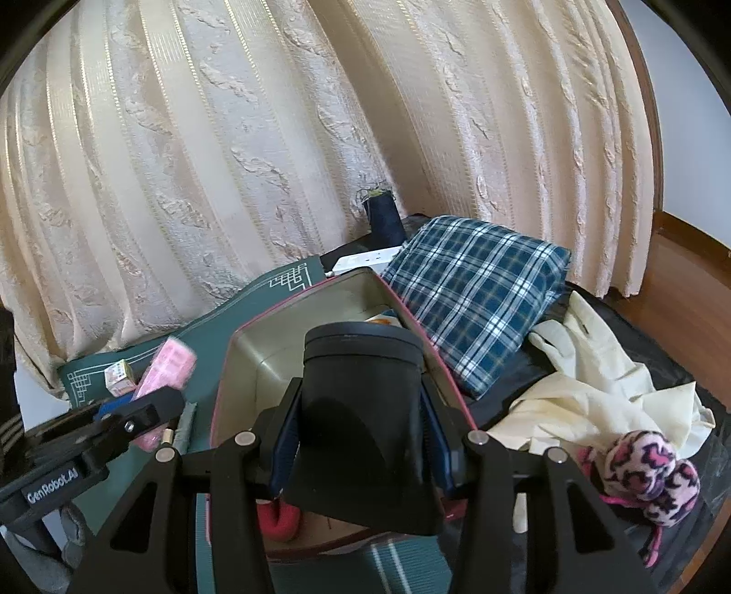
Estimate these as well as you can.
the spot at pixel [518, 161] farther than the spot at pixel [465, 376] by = 28 cm
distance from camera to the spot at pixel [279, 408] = 9 cm
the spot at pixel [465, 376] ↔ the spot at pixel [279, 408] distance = 15 cm
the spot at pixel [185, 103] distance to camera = 31 cm
